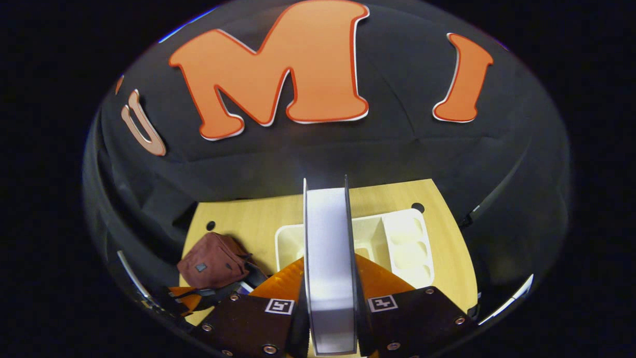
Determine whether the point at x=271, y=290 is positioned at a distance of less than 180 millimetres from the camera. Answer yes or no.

Yes.

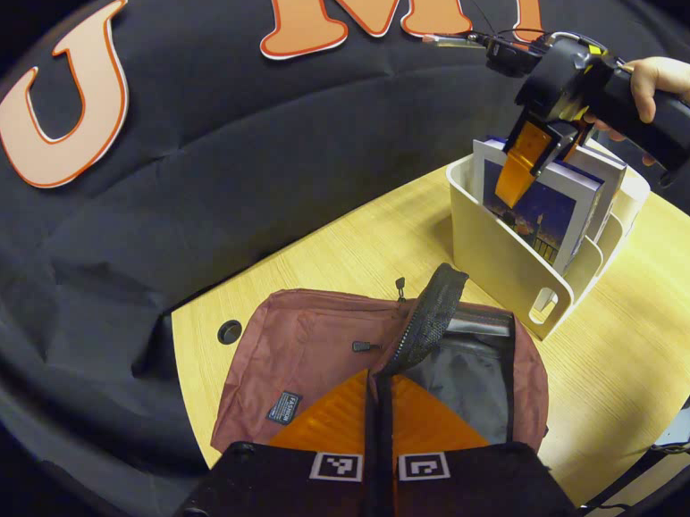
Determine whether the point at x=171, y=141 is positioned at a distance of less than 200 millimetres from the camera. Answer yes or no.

No.

